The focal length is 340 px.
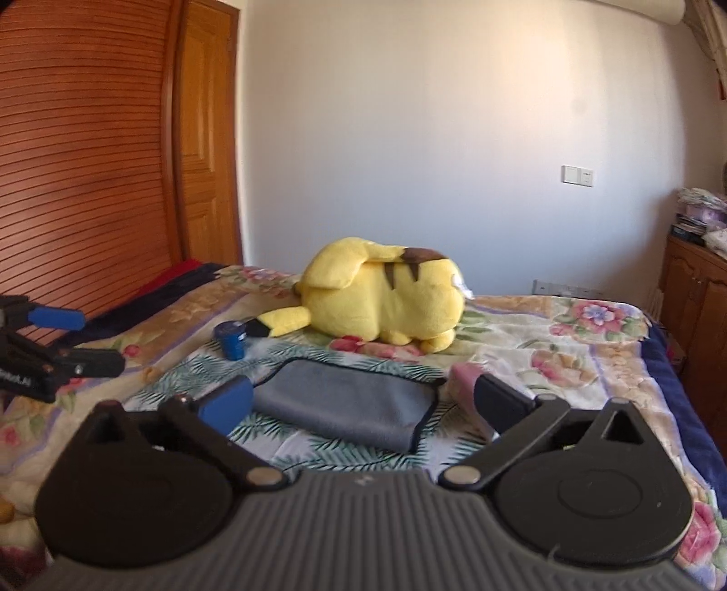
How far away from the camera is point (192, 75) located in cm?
136.5

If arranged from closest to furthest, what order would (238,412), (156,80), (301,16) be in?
1. (238,412)
2. (156,80)
3. (301,16)

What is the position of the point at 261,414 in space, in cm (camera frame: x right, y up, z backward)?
(-16.9, -18.8, -50.5)

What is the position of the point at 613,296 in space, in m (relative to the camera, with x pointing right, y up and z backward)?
(1.326, 0.011, -1.446)

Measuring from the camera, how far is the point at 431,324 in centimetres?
72.4

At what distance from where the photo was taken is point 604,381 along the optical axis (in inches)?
22.76

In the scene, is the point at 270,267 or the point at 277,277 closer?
the point at 277,277

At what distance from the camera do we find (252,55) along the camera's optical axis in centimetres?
162.3

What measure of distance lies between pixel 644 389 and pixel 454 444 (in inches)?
19.13

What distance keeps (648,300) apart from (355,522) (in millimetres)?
2036

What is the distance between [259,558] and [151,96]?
118.3 cm

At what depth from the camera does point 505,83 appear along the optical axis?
129.8 centimetres

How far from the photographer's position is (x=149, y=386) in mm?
544

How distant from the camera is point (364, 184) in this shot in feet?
5.71

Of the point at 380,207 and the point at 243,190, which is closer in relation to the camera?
the point at 380,207

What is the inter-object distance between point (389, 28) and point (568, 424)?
6.376ft

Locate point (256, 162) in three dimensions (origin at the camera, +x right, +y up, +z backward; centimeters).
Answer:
(-68.0, 84.0, -189.1)

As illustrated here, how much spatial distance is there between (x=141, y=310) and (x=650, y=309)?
226.1cm

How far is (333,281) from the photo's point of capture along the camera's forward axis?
0.74 meters

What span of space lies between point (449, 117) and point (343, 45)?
2.382 feet

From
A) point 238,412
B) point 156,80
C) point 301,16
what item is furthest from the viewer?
point 301,16

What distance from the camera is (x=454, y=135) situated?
148.9 centimetres
